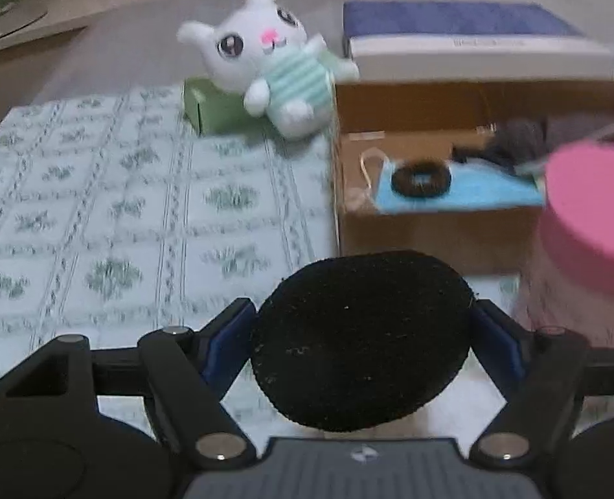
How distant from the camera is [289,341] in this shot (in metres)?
0.14

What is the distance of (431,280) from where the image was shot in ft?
0.46

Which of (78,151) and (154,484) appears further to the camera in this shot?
(78,151)

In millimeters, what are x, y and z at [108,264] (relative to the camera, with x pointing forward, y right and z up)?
(376, -164, -15)

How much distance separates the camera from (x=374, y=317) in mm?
135

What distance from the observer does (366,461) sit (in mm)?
62

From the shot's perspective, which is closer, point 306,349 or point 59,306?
point 306,349

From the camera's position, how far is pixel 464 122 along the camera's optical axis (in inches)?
19.01

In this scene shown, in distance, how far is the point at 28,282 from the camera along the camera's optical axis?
361mm

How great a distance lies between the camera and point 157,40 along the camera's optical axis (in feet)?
2.67

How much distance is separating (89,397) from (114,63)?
31.41 inches

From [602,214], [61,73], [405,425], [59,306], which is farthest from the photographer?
[61,73]

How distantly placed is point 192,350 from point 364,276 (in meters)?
0.06

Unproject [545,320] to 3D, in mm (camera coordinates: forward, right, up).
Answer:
(225, 121, -39)

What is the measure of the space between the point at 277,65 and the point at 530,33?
14.76 inches

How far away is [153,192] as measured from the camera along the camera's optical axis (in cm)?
44.8

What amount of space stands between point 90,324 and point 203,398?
0.29 metres

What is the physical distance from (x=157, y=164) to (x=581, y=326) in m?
0.42

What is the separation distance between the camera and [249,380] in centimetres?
29.1

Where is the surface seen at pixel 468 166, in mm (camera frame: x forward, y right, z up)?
(433, 152, 77)

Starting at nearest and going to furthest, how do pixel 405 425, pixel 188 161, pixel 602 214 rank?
pixel 602 214, pixel 405 425, pixel 188 161

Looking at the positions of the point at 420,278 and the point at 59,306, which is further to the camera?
the point at 59,306

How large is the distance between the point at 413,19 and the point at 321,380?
2.090 feet
